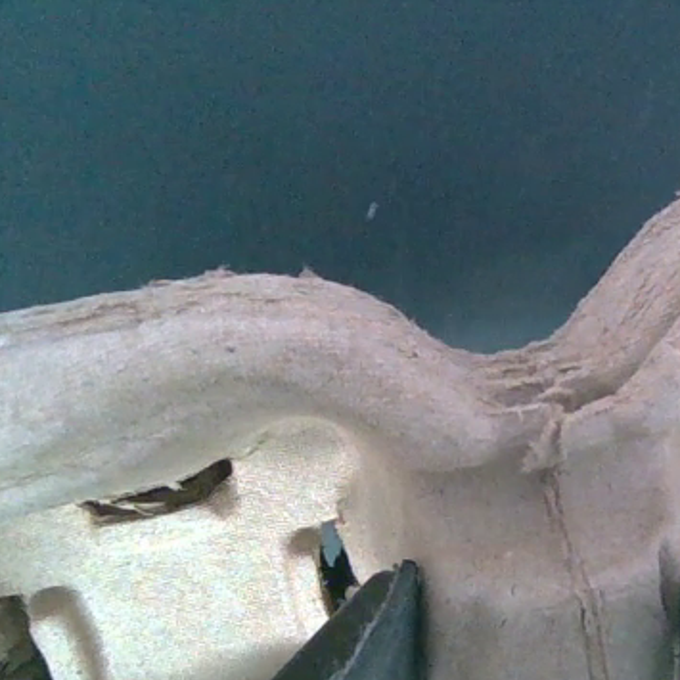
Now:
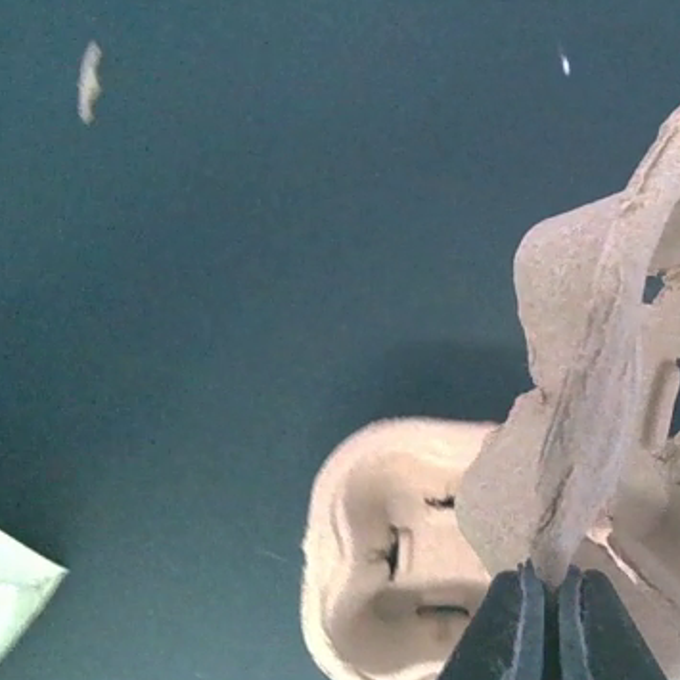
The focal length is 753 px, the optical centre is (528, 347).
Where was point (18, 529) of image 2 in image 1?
out of view
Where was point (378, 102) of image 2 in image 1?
out of view
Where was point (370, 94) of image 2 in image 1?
out of view
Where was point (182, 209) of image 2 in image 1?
out of view
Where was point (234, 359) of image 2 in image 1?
out of view
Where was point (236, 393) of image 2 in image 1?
out of view
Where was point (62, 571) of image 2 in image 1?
out of view
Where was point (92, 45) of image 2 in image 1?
out of view
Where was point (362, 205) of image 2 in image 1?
out of view
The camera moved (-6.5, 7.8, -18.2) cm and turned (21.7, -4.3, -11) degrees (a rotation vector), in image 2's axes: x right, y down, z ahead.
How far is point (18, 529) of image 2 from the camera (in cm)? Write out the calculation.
In image 1: out of view, so can't triangulate
Depth by eye ~ 31.3 cm
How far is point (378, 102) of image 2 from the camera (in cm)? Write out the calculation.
In image 1: out of view, so can't triangulate
Depth by eye ~ 37.9 cm
